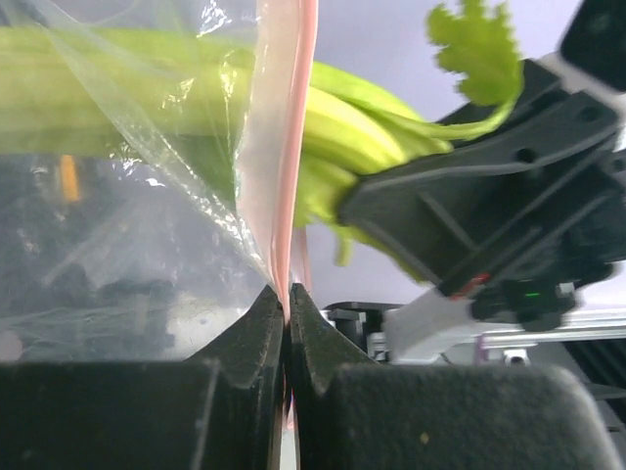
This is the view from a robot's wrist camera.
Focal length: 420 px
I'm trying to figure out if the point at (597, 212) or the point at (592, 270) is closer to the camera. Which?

the point at (597, 212)

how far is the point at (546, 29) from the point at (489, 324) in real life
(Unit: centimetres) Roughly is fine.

45 centimeters

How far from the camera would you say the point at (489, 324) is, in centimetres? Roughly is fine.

37 centimeters

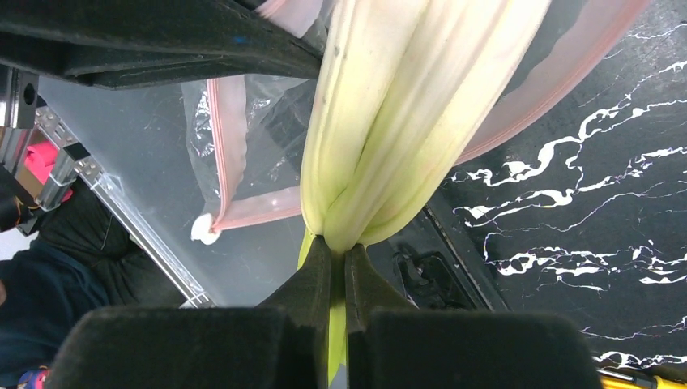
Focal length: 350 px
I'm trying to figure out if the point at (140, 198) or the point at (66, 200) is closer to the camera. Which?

the point at (140, 198)

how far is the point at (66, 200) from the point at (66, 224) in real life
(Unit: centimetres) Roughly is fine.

9 centimeters

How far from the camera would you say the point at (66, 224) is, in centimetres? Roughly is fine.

86 centimeters

